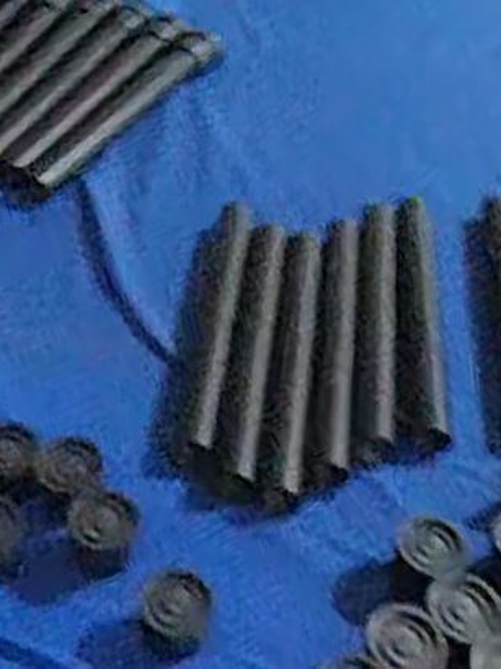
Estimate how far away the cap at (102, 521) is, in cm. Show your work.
Edges: (66, 521), (139, 521)
Actual size: about 3.7 cm
Apparent size = 139 - 66 = 73 px
Focal length: about 970 px
Distance from the camera = focal length * actual size / apparent size = 970 * 3.7 / 73 = 49.2 cm
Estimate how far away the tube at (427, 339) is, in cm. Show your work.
Edges: (410, 198), (427, 451)
Actual size: about 16.2 cm
Apparent size = sqrt((427 - 410)^2 + (451 - 198)^2) = 254 px
Distance from the camera = focal length * actual size / apparent size = 970 * 16.2 / 254 = 61.9 cm
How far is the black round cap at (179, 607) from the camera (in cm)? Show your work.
Edges: (178, 568), (178, 646)
Actual size: about 3.8 cm
Apparent size = 646 - 568 = 78 px
Distance from the camera = focal length * actual size / apparent size = 970 * 3.8 / 78 = 47.3 cm
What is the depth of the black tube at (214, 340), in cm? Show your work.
Edges: (234, 203), (192, 444)
Actual size: about 15.8 cm
Apparent size = sqrt((234 - 192)^2 + (444 - 203)^2) = 245 px
Distance from the camera = focal length * actual size / apparent size = 970 * 15.8 / 245 = 62.6 cm
